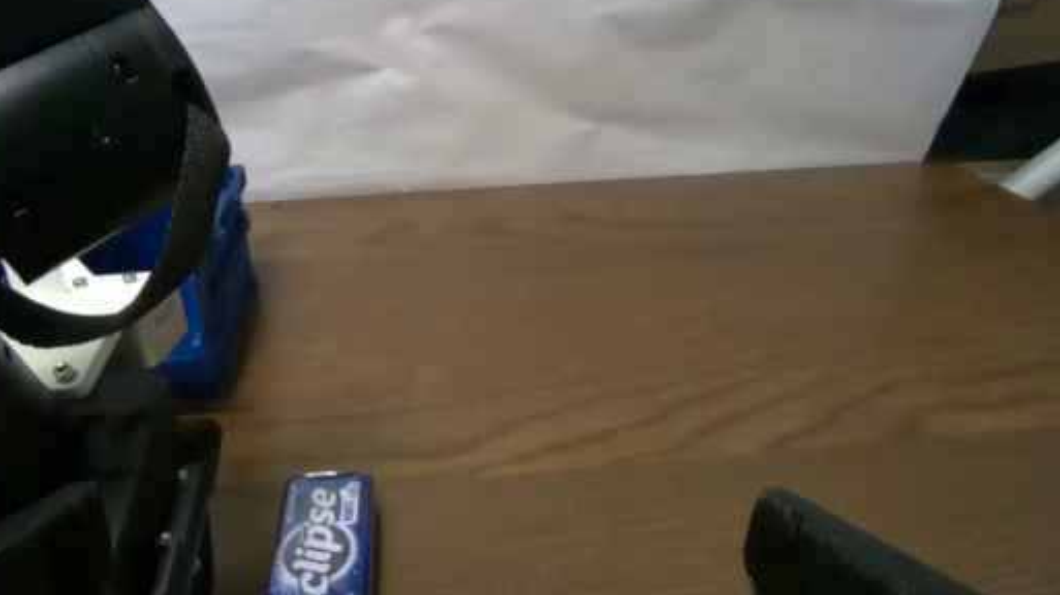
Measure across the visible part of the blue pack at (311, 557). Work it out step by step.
Physical size ≈ 3.8 cm
Edge pixels: (275, 556), (375, 559)
Size in the image = sqrt((375 - 275)^2 + (559 - 556)^2) = 100 px
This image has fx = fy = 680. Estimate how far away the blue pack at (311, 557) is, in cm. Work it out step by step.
Depth = focal length * physical size / size in the image = 680 * 3.8 / 100 = 25.8 cm
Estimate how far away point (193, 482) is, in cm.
21.0
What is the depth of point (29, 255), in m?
0.137
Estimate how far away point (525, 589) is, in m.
0.271
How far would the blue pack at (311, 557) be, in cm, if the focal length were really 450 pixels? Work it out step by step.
Depth = focal length * physical size / size in the image = 450 * 3.8 / 100 = 17.1 cm
